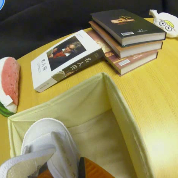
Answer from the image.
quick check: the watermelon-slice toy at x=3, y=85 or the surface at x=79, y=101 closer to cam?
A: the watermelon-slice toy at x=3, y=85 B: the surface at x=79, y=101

B

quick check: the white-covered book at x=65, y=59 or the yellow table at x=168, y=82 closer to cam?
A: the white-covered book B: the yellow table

B

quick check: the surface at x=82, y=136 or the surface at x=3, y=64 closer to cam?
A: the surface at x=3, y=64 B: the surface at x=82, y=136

B

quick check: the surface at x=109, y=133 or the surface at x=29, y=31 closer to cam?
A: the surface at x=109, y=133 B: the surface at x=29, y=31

A

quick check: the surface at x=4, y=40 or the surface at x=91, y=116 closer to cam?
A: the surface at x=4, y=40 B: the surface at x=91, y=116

B

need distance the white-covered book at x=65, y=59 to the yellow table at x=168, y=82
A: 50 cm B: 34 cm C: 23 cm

B

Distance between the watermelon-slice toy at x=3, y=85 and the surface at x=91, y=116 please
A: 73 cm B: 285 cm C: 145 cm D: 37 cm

D

